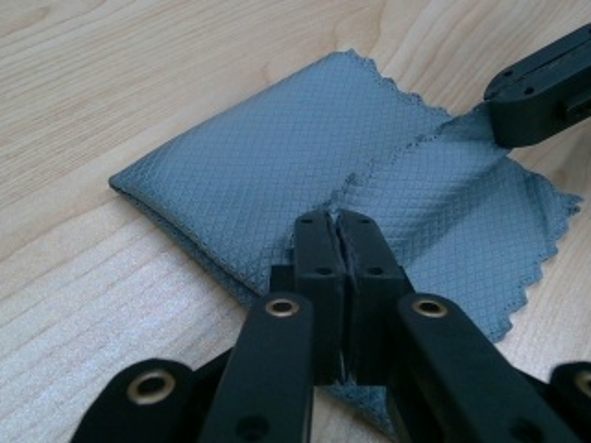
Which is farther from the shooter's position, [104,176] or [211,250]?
[104,176]

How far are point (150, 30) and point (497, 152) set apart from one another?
0.537 ft

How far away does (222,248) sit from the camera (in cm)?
10.1

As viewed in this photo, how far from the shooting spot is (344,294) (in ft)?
0.266

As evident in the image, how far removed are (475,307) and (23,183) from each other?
0.149m

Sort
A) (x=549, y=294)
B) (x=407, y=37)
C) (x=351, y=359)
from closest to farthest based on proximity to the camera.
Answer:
(x=351, y=359), (x=549, y=294), (x=407, y=37)

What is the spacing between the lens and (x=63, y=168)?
139mm

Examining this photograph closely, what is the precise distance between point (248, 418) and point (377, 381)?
37mm

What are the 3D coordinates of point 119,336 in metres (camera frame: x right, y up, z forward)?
(-0.049, -0.032, 0.110)

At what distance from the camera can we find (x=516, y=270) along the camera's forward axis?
0.134 m

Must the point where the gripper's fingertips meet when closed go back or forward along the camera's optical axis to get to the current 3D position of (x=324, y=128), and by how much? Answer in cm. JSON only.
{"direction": "forward", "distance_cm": 4.2}

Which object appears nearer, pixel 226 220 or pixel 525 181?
pixel 226 220

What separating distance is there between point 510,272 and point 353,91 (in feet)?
0.308

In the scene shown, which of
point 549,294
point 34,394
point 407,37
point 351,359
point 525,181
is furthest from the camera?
point 407,37

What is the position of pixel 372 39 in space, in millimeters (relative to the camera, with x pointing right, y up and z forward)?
(41, 97, 213)

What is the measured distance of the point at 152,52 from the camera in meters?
0.182

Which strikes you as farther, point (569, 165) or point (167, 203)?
point (569, 165)

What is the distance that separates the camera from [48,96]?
0.157 meters

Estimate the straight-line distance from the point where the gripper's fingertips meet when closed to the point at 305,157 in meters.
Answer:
0.040

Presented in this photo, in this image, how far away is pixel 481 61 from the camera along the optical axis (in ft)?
0.708

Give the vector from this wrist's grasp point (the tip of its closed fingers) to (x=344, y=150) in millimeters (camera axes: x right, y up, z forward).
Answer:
(9, 34, 34)

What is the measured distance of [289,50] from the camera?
0.197 metres

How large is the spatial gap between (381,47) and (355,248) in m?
0.161

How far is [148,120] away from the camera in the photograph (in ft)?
0.517

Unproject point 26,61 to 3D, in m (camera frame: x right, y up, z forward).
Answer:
(-0.113, 0.068, 0.167)

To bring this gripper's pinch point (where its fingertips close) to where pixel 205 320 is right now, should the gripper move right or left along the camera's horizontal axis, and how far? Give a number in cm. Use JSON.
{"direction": "left", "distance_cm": 3.5}

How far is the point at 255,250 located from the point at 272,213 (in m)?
0.016
